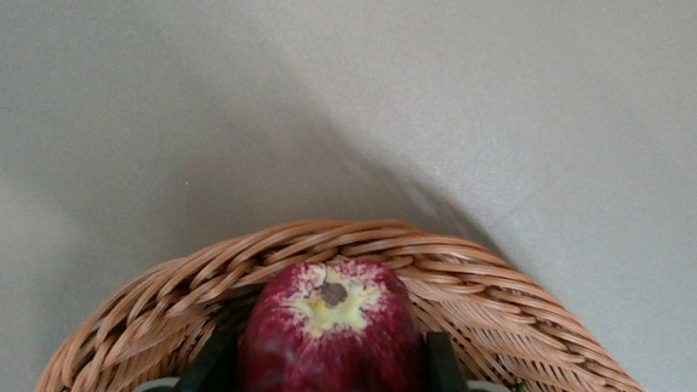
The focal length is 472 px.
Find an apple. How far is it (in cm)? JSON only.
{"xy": [330, 339], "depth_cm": 13.1}
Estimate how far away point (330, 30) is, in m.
0.20
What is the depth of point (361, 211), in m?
0.23
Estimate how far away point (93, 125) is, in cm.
20.2
